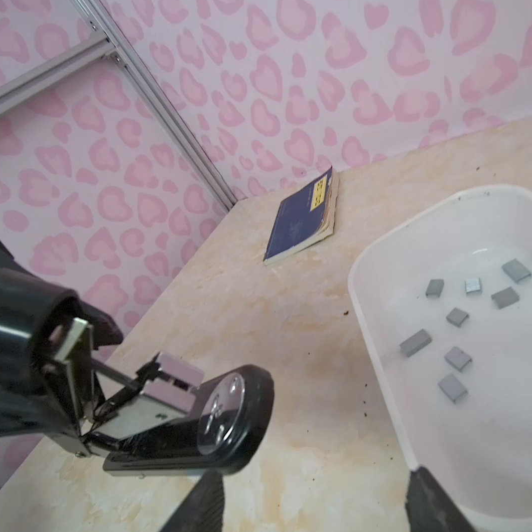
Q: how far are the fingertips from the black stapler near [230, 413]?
35 mm
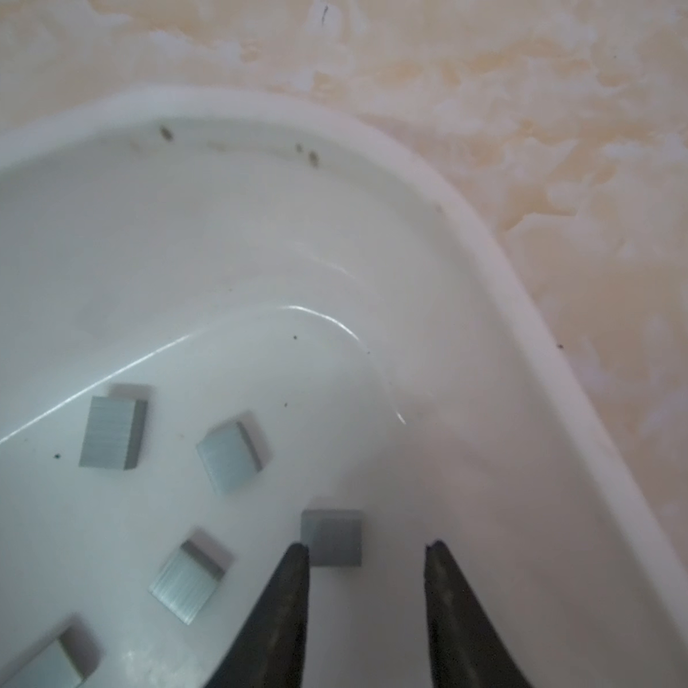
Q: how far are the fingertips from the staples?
76 mm
